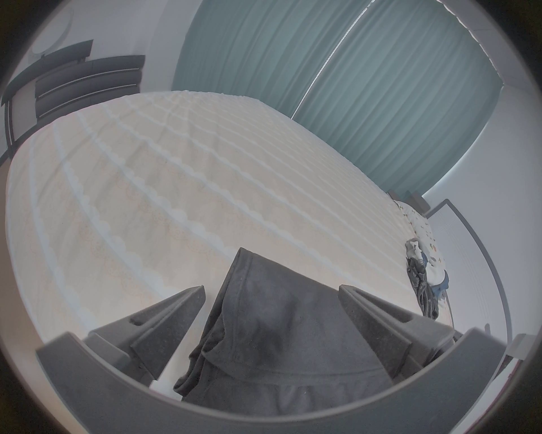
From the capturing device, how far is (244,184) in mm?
261

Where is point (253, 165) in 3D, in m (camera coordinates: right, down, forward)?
(-0.037, -0.114, 0.314)

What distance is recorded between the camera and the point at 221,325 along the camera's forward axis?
0.112 metres

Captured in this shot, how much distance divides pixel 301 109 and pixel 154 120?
1356 mm

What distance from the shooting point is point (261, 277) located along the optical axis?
0.157 m

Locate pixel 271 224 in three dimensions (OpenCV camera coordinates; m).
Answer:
(0.002, 0.012, 0.232)

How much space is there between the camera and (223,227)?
0.188 meters

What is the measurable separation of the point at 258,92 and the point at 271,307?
5.551ft

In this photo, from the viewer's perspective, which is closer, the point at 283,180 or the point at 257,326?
the point at 257,326

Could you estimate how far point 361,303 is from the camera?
0.064 meters

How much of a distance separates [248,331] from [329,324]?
11.5 centimetres

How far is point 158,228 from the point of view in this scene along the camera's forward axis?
143 millimetres

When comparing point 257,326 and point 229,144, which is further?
point 229,144

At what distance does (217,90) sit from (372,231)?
6.196 ft

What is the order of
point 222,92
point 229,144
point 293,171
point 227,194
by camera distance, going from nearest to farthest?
point 227,194
point 229,144
point 293,171
point 222,92

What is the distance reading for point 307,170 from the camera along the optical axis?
44.6 cm

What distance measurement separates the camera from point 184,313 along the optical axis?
0.066 m

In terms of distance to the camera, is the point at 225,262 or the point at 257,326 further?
the point at 225,262

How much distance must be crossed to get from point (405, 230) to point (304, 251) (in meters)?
0.908

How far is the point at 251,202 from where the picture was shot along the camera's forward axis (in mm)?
241

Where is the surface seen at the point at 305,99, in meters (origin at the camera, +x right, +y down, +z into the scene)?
(0.324, -1.094, 1.115)

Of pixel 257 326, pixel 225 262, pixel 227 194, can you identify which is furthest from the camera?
pixel 227 194

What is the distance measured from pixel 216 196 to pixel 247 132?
12.26 inches
